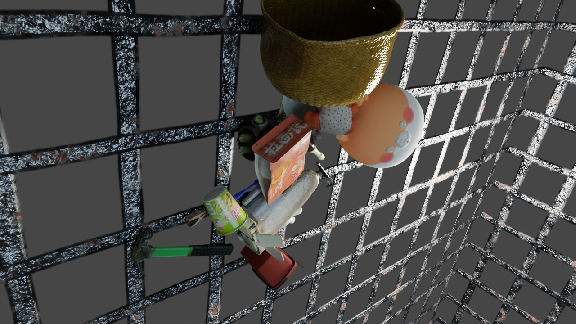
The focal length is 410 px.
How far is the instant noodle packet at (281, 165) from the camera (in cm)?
111.6
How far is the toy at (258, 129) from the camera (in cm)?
111.0
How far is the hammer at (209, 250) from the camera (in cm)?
114.8
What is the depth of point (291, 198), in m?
1.272
